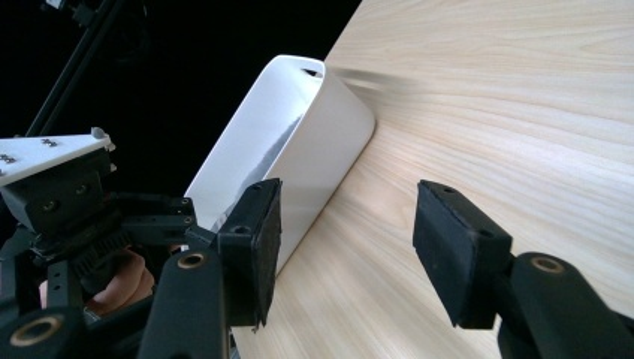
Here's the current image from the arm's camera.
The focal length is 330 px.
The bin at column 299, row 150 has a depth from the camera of 33 cm.
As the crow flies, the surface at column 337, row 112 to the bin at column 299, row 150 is 6 cm.
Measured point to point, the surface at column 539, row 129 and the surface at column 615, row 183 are 6 cm apart.
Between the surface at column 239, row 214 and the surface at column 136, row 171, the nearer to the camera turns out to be the surface at column 239, row 214.
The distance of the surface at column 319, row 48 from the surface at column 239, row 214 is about 114 cm.
